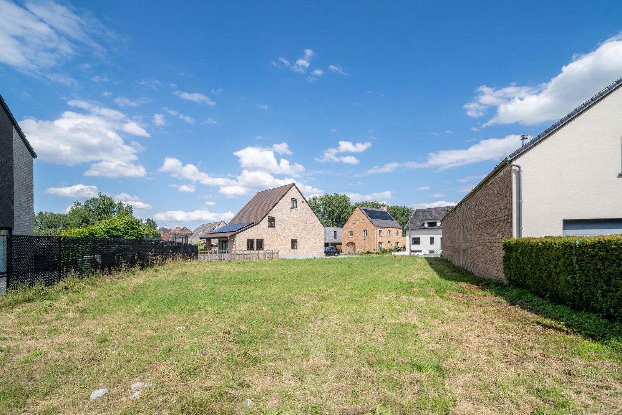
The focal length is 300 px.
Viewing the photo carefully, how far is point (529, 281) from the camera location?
319 inches

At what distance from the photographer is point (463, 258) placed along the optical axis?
17781 mm

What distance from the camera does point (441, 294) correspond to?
9.22 m

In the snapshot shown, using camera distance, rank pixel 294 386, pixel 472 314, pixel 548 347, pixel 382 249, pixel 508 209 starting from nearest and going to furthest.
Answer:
pixel 294 386 < pixel 548 347 < pixel 472 314 < pixel 508 209 < pixel 382 249

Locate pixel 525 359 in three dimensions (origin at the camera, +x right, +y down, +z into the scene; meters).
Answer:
(3.06, 2.17, 4.23)

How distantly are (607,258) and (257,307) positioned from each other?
24.0 feet

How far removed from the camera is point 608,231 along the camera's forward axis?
9422mm

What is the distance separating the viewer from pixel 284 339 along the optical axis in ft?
17.1

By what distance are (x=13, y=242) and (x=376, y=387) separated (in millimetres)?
10609

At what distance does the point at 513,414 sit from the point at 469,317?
385 centimetres

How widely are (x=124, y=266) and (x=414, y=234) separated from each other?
41247mm

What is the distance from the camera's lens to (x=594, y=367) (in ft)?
12.6

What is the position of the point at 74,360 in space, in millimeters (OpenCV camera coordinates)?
(-3551, 2291, 4445)

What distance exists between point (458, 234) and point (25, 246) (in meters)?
21.1

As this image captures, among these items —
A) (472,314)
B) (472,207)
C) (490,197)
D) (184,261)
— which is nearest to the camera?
(472,314)

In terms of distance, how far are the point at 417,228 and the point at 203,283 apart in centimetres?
3985

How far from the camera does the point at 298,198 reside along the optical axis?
35906 mm

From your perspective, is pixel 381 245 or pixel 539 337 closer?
pixel 539 337

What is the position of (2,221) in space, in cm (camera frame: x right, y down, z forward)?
(-1498, 68, 1438)

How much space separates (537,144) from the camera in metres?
9.77

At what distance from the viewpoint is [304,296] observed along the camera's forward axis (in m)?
9.08

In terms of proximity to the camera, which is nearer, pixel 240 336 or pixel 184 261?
pixel 240 336

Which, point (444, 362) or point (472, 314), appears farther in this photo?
point (472, 314)
